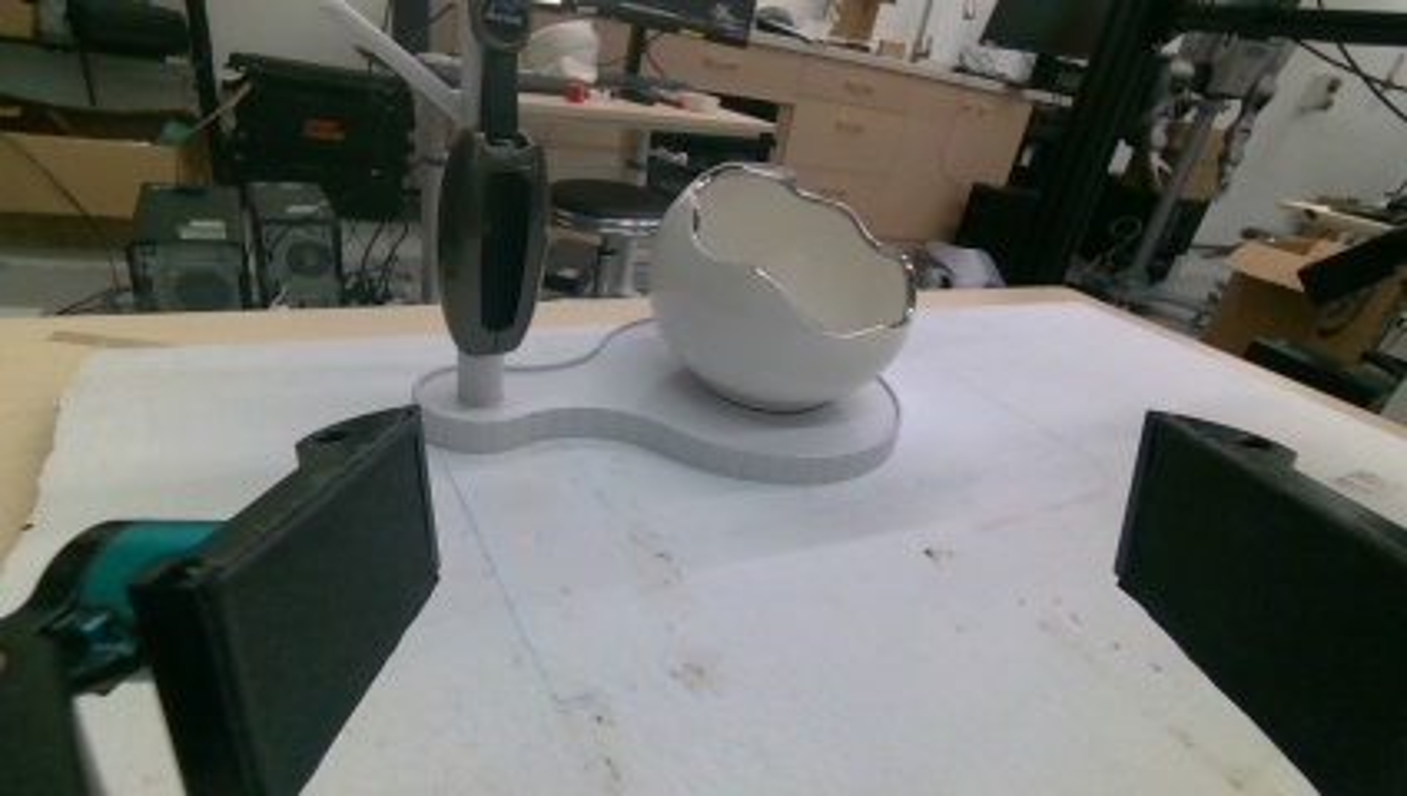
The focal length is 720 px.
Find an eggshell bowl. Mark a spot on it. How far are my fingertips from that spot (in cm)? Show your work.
Where the fingertips would meet: at (769, 439), depth ≈ 11.2 cm
Eggshell bowl: at (778, 290), depth ≈ 30.3 cm
Ahead = object depth - fingertip depth = 30.3 - 11.2 = 19.1 cm
Right of the fingertips ≈ 2.2 cm
Down from the fingertips ≈ -5.1 cm
Distance = √(ahead² + right² + down²) = √(19.1² + 2.2² + (-5.1)²) = 19.9 cm
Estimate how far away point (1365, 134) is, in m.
3.514
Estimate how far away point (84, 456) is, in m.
0.264
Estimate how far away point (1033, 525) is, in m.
0.347
